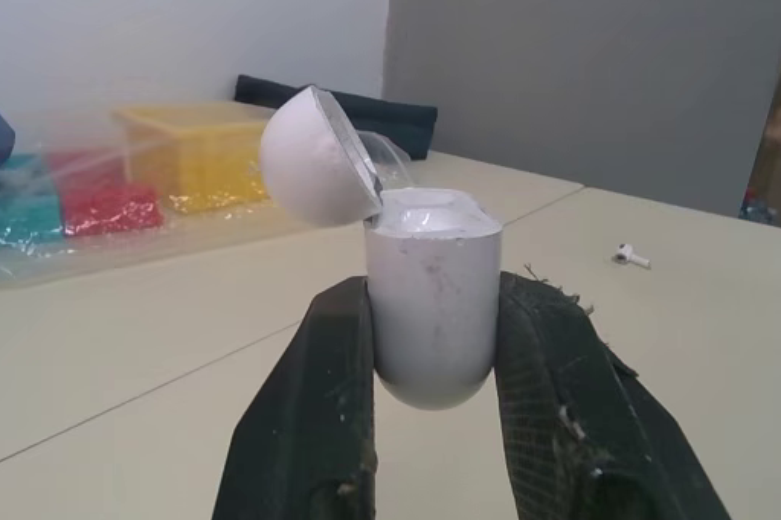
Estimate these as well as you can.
Operator: So how far away from us is the lid at <319, 174> in this picture? Tell me briefly.
Robot: Approximately 8.2 cm.
Operator: Would a 3 cm slot accommodate the lid at <319, 174> widthwise? Reply YES or NO.
Robot: YES
